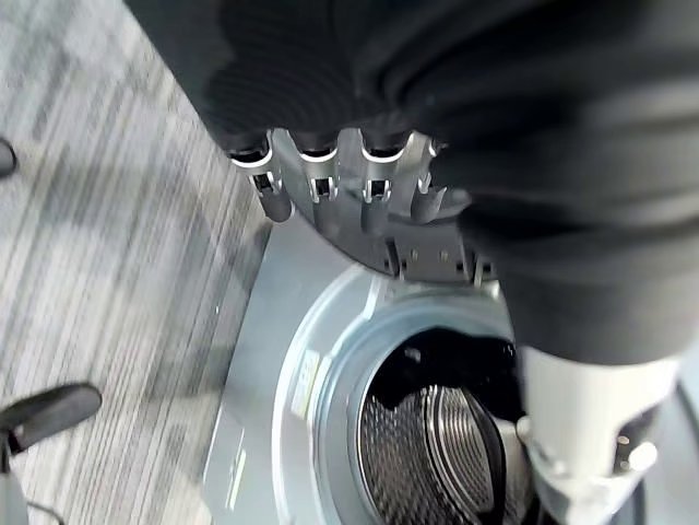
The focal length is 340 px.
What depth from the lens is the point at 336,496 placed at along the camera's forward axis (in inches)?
16.06

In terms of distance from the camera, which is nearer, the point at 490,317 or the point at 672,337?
the point at 672,337

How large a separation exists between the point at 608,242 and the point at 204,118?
0.096m

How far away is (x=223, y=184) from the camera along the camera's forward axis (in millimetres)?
554

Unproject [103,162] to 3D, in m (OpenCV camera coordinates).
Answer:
(-0.333, -0.158, 0.448)

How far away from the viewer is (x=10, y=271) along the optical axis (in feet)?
1.324

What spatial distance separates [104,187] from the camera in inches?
17.79

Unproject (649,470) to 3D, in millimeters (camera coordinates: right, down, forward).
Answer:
(203, 131, 236)

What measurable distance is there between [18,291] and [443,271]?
50.2cm

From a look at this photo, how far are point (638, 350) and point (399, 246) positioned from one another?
292 millimetres

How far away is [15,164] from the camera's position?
39.7 centimetres

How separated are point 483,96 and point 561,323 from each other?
43mm

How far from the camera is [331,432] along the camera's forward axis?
17.44 inches

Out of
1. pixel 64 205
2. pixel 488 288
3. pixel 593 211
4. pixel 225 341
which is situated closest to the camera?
pixel 593 211

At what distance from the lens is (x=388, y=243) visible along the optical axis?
356 millimetres

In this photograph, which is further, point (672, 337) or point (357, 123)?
point (357, 123)

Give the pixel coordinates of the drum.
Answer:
(437, 428)

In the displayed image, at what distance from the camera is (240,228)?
58.1 cm
